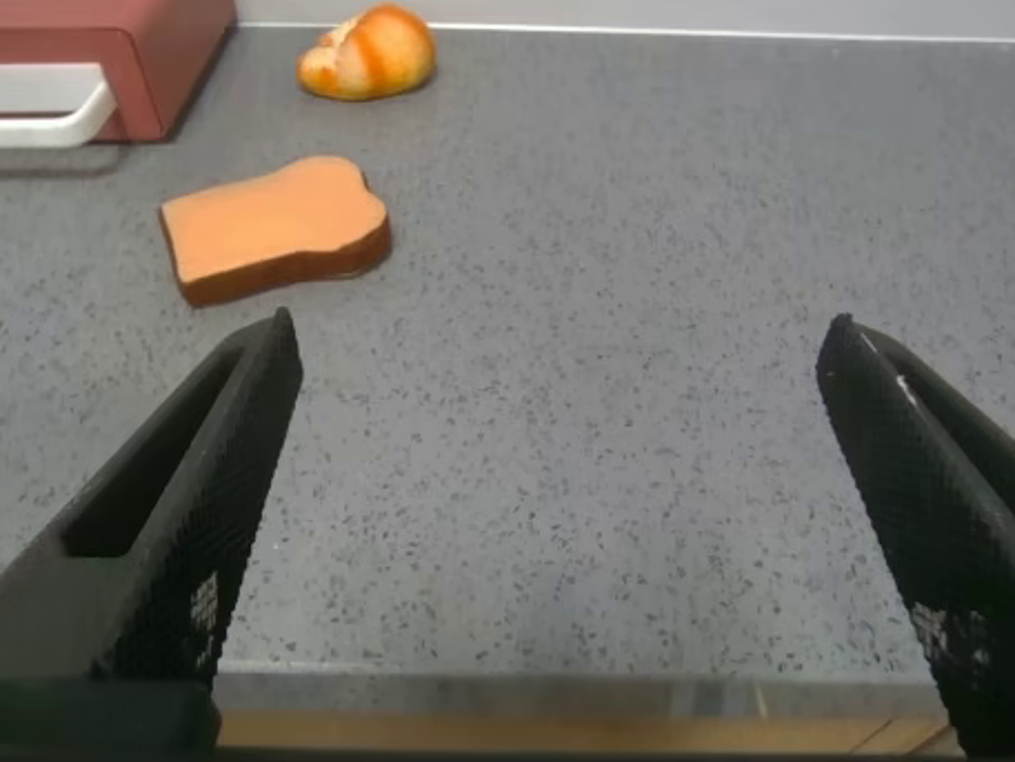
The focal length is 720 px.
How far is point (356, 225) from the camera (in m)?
0.392
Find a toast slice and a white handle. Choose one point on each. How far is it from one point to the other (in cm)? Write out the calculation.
Toast slice: at (289, 227), depth ≈ 39.1 cm
White handle: at (61, 85), depth ≈ 45.2 cm
Difference across the image ≈ 19.4 cm
Depth difference = 45.2 - 39.1 = 6.1 cm
Straight-line distance = sqrt(difference across the image^2 + depth difference^2) = sqrt(19.4^2 + 6.1^2) = 20.3 cm
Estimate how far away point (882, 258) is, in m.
0.415
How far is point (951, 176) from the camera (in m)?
0.477
